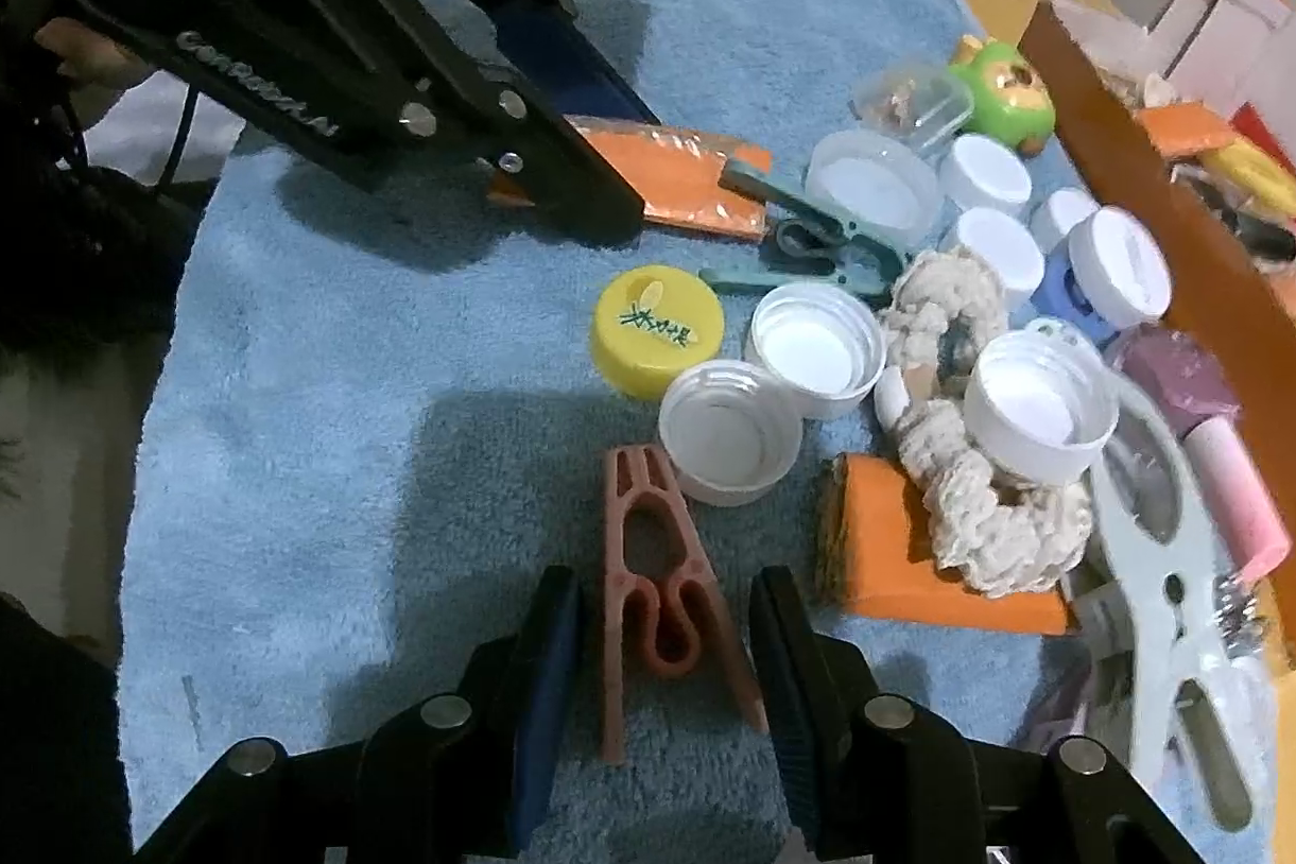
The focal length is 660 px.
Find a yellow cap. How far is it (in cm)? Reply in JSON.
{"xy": [655, 333], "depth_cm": 14.2}
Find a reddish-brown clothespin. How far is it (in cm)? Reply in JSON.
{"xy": [655, 592], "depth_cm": 11.8}
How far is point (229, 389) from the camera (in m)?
0.142
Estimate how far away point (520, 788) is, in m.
0.064
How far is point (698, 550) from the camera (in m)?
0.121
